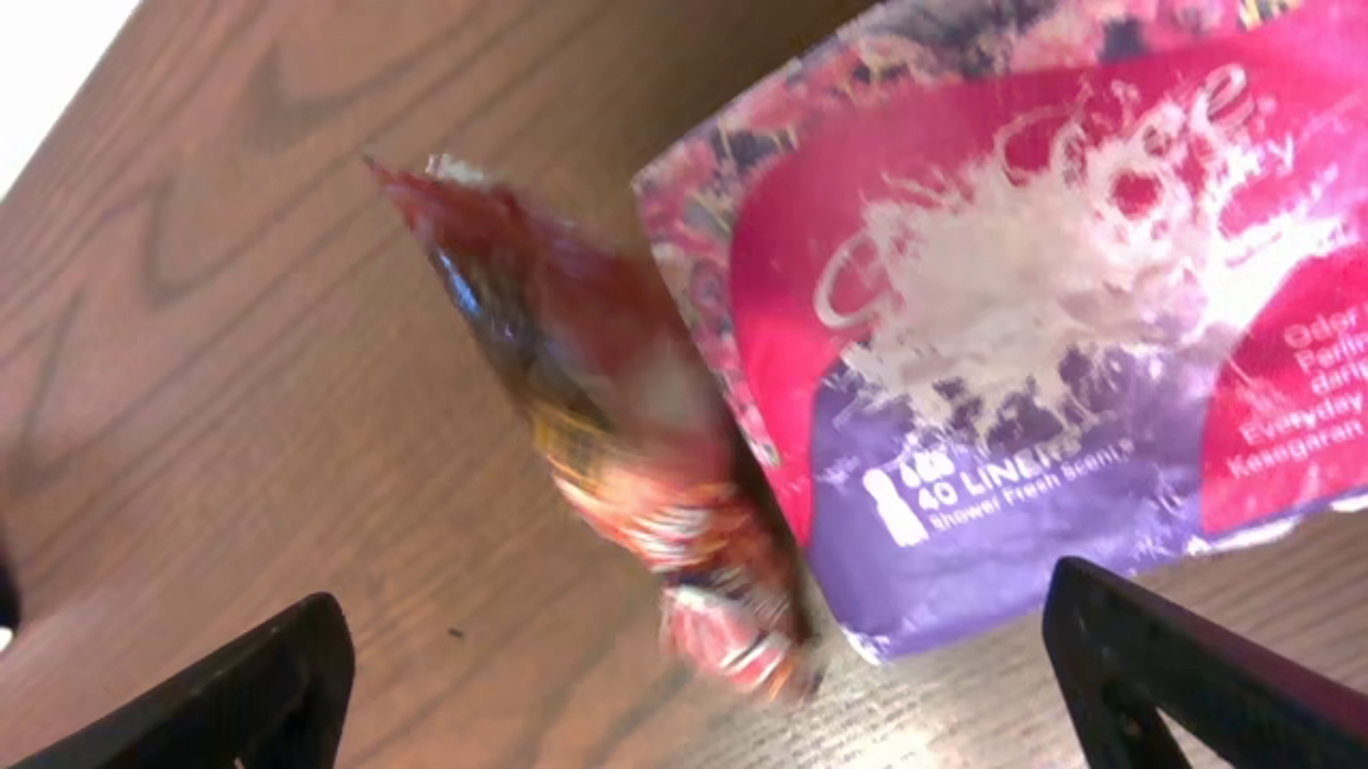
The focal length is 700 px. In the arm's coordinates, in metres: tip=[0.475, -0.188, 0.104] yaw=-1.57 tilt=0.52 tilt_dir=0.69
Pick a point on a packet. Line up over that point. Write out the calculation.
Packet: at (1014, 268)
Spot straight below the gripper: (776, 528)
Offset right in the picture ≈ 0.046 m
Offset up in the picture ≈ 0.055 m
Picture right, in the arm's axes = (cos(yaw), sin(yaw)) = (cos(-1.57), sin(-1.57)) = (0.001, -1.000)
Picture up, in the arm's axes = (-sin(yaw), cos(yaw)) = (1.000, 0.001)
Move = offset right * picture right + offset up * picture up = 0.046 * (0.001, -1.000) + 0.055 * (1.000, 0.001) = (0.055, -0.046) m
Target = tip + move = (0.475, -0.188) + (0.055, -0.046) = (0.530, -0.234) m
Length of the move = sqrt(0.055^2 + (-0.046)^2) = 0.072 m
Already lined up (within 0.02 m)? 0.072 >= 0.02, so no
